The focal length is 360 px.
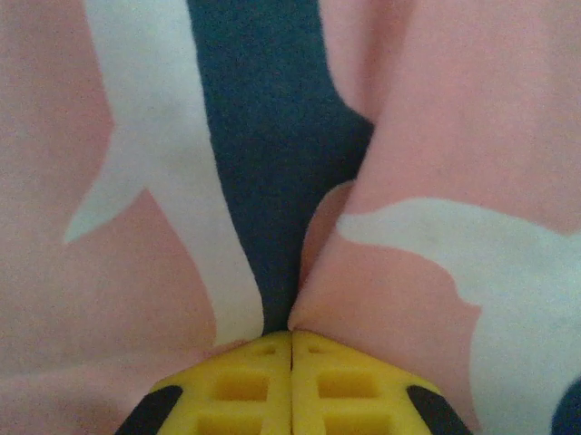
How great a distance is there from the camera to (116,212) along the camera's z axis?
0.08 m

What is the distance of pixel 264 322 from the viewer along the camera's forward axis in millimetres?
88

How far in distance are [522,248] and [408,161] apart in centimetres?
2.7

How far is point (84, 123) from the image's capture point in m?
0.07

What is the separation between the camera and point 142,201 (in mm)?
79

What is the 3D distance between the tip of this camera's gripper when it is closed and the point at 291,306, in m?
0.01

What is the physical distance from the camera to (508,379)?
7.1 centimetres

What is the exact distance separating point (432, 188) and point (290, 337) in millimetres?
47

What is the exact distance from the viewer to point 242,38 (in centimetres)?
6.6

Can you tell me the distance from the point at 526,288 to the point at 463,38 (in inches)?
1.85

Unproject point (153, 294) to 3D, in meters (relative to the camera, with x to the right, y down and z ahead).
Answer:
(-0.033, 0.019, 0.083)

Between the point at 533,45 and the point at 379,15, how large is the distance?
0.99 inches

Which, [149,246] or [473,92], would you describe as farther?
[149,246]

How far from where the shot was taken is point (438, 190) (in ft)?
0.22

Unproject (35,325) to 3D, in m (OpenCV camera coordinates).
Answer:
(-0.061, 0.026, 0.083)

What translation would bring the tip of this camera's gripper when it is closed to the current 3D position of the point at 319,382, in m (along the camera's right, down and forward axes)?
(0.004, -0.003, -0.026)

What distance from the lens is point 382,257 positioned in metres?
0.07

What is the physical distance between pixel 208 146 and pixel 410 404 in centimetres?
6.1

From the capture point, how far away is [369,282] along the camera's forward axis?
7.5 centimetres

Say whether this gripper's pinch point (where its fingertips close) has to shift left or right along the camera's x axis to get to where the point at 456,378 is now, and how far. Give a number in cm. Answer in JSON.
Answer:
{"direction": "right", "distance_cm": 3.3}

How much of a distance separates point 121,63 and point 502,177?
75 mm

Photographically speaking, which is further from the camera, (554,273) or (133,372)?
(133,372)

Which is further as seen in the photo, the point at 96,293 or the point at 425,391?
the point at 96,293

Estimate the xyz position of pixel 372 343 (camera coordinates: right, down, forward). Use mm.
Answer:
(17, 28, 77)
